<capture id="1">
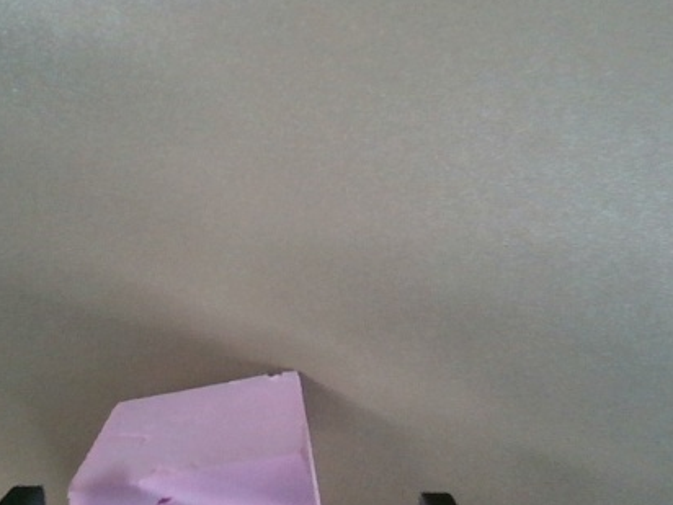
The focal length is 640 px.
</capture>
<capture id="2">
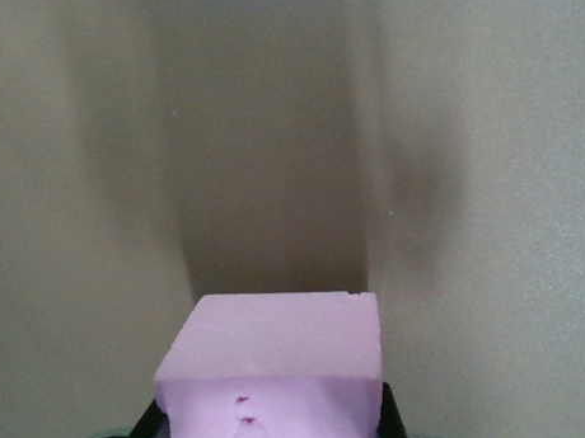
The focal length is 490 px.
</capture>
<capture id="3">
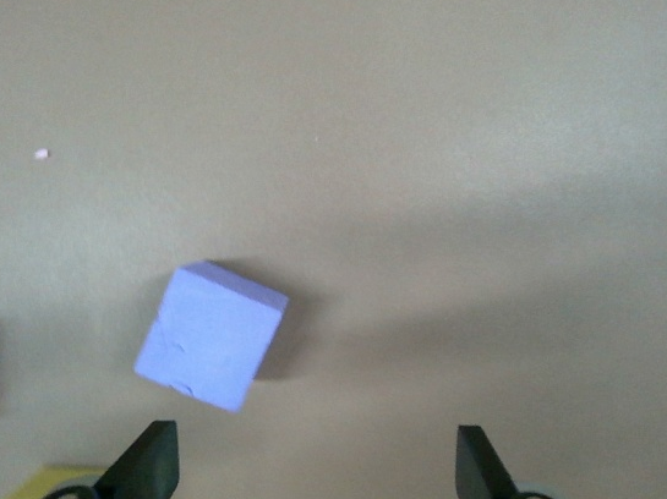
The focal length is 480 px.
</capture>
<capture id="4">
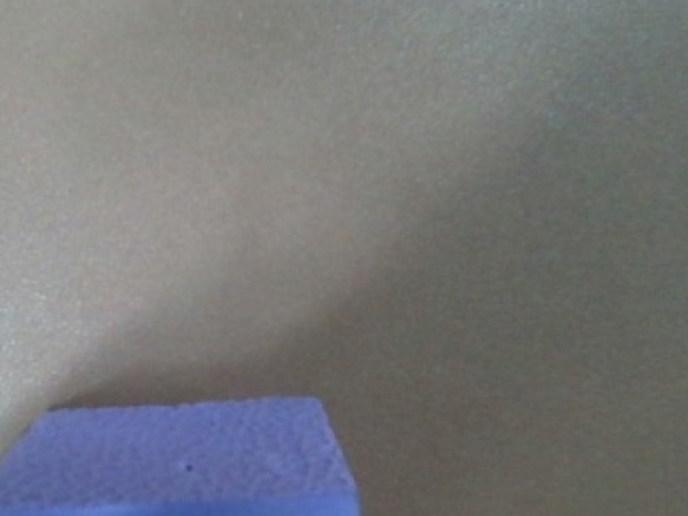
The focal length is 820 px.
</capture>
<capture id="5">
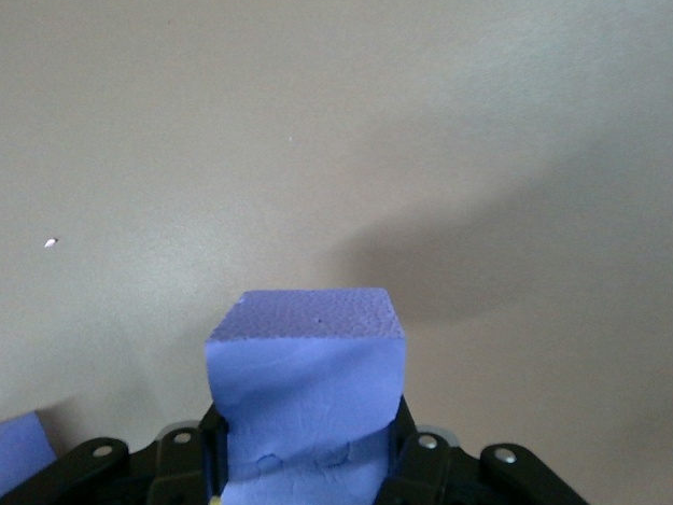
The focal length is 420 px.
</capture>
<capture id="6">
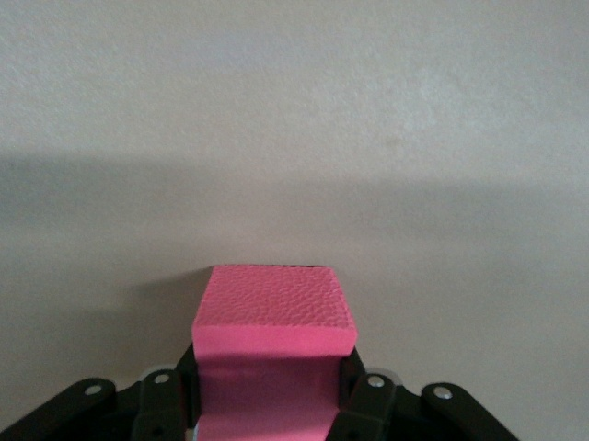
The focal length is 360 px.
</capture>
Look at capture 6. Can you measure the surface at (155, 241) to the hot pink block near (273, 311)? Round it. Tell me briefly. It comes to 7 cm.
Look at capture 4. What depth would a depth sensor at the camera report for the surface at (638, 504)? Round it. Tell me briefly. 19 cm, roughly.
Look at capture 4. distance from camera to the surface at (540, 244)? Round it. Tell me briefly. About 18 cm.
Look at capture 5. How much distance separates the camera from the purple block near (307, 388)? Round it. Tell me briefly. Roughly 13 cm from the viewpoint.
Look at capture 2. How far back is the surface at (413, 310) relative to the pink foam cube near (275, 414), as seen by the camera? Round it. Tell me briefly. Approximately 6 cm.
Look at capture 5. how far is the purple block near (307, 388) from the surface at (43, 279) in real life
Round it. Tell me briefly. That's roughly 23 cm.
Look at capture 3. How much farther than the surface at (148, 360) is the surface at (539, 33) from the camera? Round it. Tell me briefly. The surface at (539, 33) sits 6 cm further back.
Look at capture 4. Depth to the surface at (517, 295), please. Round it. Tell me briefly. Maybe 18 cm.
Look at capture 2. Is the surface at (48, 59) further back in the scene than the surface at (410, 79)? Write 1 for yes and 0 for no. 1
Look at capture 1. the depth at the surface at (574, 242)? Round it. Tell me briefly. About 21 cm.
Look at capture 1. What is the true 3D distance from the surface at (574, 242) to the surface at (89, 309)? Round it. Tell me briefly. It comes to 16 cm.
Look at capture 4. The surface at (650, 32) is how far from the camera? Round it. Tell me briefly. Close to 18 cm.
